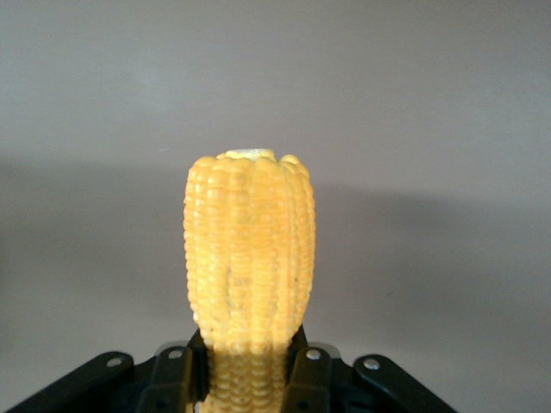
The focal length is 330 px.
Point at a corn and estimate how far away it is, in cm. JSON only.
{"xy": [250, 224], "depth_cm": 11.4}
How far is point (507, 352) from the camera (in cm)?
35.1
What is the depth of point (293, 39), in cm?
30.6
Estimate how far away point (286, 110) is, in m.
0.32
